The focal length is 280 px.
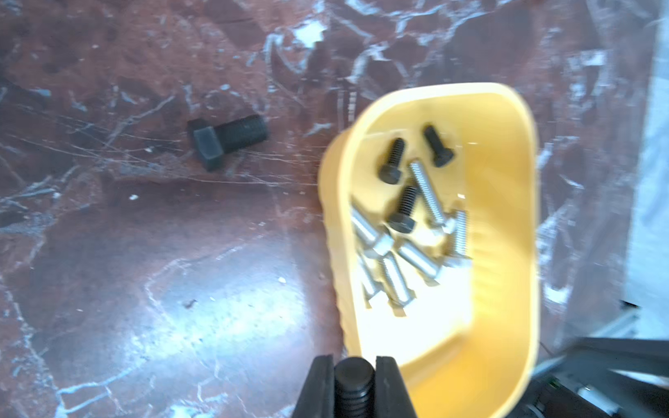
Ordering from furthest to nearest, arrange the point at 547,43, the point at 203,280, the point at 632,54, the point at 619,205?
the point at 619,205
the point at 632,54
the point at 547,43
the point at 203,280

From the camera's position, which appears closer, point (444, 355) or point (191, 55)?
point (191, 55)

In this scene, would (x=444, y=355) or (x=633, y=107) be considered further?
(x=633, y=107)

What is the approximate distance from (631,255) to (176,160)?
2.431ft

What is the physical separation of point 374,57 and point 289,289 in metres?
0.172

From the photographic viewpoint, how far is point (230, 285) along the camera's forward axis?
18.5cm

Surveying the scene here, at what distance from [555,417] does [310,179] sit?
409 mm

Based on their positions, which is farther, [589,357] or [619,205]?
[619,205]

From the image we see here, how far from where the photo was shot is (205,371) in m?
0.185

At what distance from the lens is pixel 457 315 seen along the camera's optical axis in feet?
0.883

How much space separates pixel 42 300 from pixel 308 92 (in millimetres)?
180

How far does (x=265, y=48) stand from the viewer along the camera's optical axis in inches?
7.01

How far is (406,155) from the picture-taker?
8.87 inches

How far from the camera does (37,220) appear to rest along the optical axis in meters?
0.146

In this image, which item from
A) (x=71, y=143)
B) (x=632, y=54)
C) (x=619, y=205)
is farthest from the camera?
(x=619, y=205)

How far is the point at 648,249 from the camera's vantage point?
18.19 inches

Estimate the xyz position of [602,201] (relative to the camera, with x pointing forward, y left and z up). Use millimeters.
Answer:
(380, -400, 10)

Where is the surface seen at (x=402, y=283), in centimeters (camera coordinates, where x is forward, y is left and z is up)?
(22.0, -5.6, -5.7)

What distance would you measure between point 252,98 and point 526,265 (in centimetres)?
23.8

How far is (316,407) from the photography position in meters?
0.069

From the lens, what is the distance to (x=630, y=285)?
0.489 metres

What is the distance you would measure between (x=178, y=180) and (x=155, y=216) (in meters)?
0.023

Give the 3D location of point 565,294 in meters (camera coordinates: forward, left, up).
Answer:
(0.366, -0.331, -0.115)
